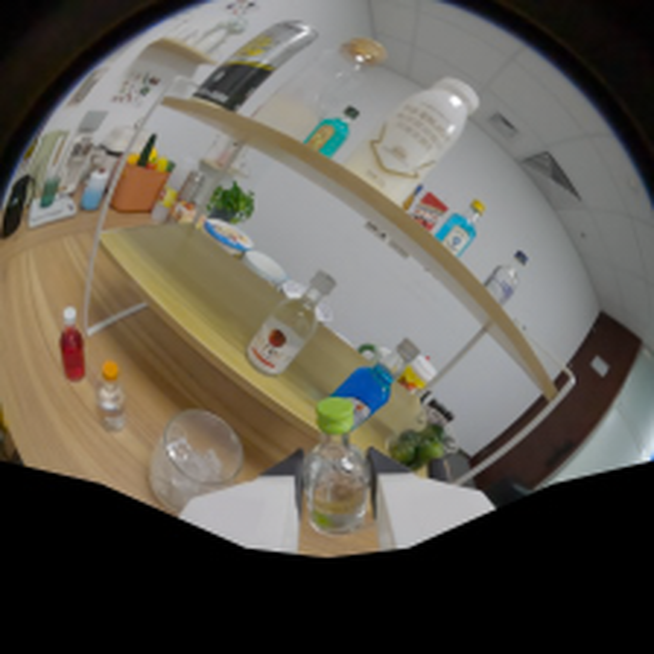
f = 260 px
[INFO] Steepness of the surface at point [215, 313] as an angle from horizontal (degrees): 1
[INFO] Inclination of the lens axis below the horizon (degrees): 21
